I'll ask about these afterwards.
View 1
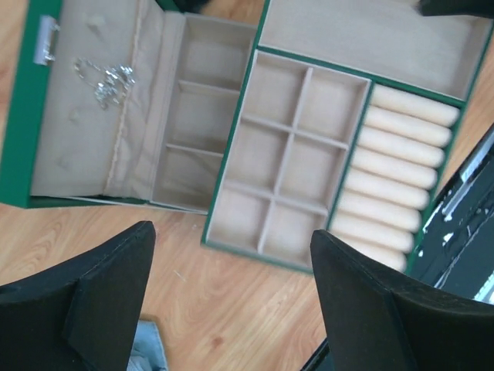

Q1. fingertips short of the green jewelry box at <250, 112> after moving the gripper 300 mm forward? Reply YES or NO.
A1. NO

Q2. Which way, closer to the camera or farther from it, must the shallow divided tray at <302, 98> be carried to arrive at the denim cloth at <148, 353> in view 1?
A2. Farther

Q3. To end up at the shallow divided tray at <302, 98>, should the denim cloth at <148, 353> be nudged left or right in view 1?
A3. Right

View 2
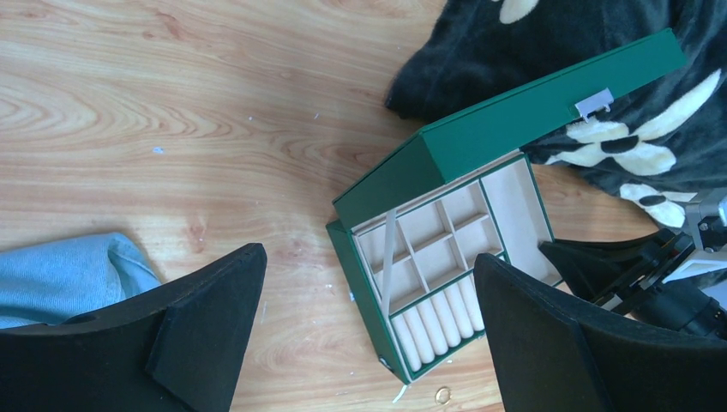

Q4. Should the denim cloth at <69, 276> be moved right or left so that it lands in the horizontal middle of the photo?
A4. Right

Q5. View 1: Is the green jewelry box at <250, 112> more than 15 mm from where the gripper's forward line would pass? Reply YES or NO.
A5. YES

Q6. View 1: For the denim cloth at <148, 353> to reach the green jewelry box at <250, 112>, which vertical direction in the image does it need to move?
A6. Up

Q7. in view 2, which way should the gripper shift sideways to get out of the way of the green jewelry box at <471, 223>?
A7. Left

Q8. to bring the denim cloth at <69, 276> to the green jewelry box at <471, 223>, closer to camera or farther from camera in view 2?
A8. Farther

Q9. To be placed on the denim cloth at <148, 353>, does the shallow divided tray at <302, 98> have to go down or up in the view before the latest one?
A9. Down

